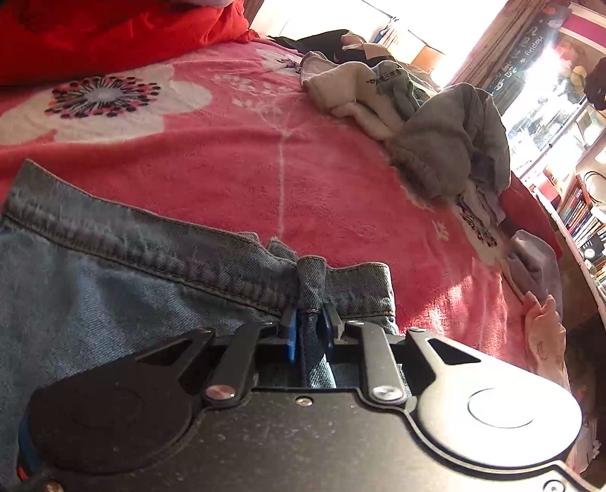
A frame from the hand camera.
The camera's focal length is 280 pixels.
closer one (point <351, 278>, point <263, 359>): Point <263, 359>.
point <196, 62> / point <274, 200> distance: 29 centimetres.
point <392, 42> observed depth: 241 centimetres.
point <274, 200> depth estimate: 21 centimetres.
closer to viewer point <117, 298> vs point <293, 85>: Point <117, 298>.
